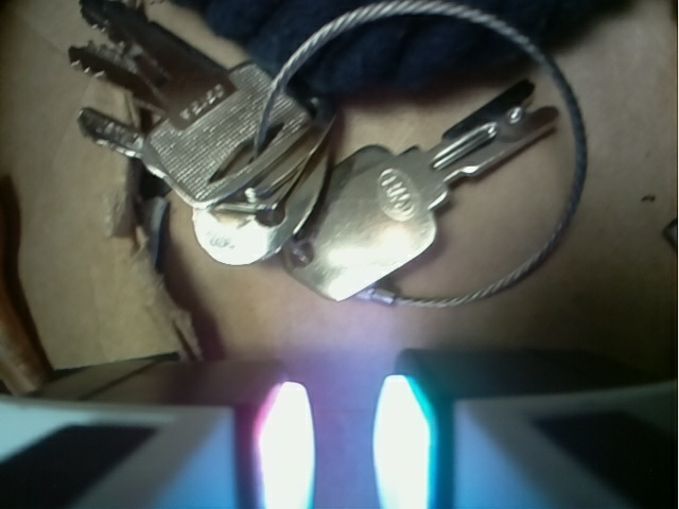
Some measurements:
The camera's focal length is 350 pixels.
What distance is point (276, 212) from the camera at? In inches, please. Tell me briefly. Along the camera's viewing axis, point (276, 212) is 2.4 in out.
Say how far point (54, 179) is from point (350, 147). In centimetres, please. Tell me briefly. Point (350, 147) lies at a distance from point (54, 179) of about 7.1 cm.
